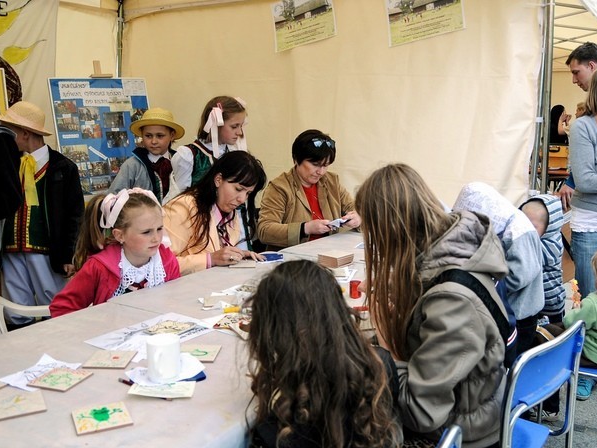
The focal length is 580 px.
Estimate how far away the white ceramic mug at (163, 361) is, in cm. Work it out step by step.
Edge pixels: (164, 333), (164, 383)
Real span ≈ 12.4 cm
Apparent span = 383 − 333 = 50 px
Depth = focal length × real span / apparent span = 580 × 12.4 / 50 = 143.8 cm
